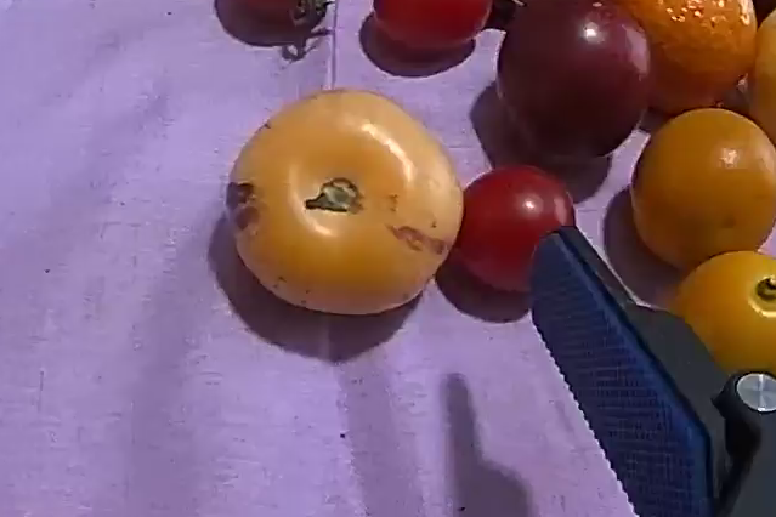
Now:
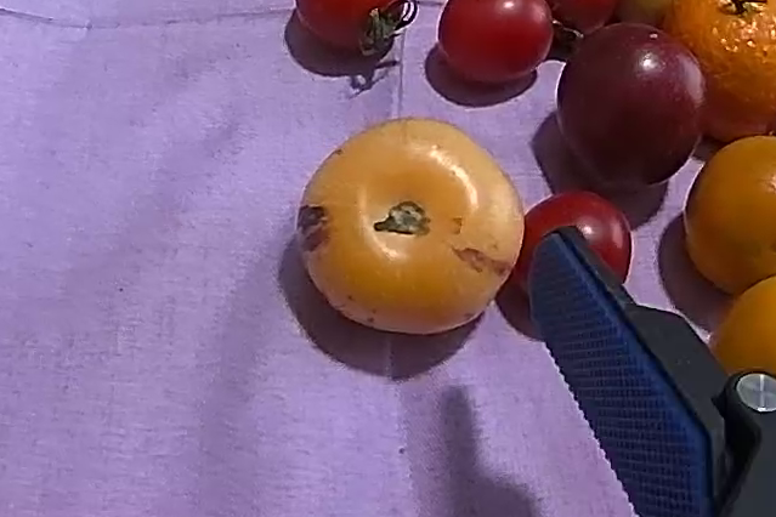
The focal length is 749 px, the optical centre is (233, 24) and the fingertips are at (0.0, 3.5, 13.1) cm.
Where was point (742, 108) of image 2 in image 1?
[689, 80]
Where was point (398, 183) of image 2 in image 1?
[331, 158]
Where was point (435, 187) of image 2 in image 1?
[368, 162]
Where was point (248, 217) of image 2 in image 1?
[178, 193]
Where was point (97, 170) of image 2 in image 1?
[24, 146]
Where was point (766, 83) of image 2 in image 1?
[715, 54]
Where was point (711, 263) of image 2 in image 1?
[659, 239]
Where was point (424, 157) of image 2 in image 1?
[357, 130]
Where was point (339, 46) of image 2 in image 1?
[270, 15]
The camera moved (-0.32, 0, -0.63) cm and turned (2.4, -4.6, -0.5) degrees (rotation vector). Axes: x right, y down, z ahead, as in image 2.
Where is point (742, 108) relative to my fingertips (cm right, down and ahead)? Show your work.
In image 1: (689, 80)
Lens distortion: too large to triangulate
Depth ≈ 16.3 cm
Right of the camera ≈ 13.4 cm
Down from the camera ≈ 2.2 cm
Offset = (right, down, depth) − fingertips = (13.4, 2.2, 16.3) − (0.0, 3.5, 13.1) = (13.4, -1.3, 3.2) cm
Would the fingertips close on that exact spot? no
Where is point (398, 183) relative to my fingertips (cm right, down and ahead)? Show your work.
In image 1: (331, 158)
Lens distortion: too large to triangulate
Depth ≈ 13.9 cm
Right of the camera ≈ 3.2 cm
Down from the camera ≈ 3.1 cm
Offset = (right, down, depth) − fingertips = (3.2, 3.1, 13.9) − (0.0, 3.5, 13.1) = (3.2, -0.4, 0.8) cm
Would the fingertips close on that exact spot? maybe
